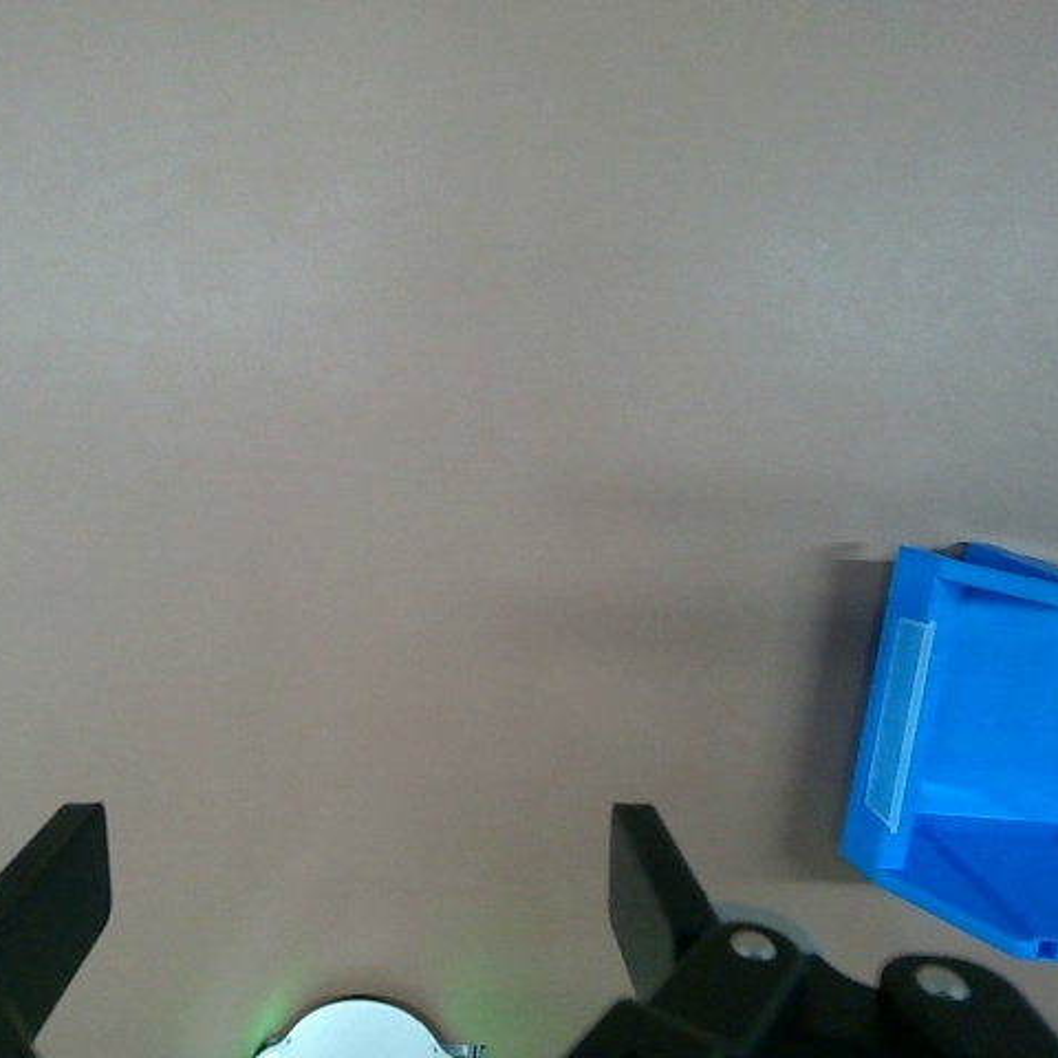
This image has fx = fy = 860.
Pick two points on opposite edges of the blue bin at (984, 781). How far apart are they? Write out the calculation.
True size ≈ 26.8 cm
Opposite edges: (977, 545), (977, 935)
Apparent size = 935 - 545 = 390 px
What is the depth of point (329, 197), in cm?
60.4
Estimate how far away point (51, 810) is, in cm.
70.7
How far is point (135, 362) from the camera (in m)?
0.633
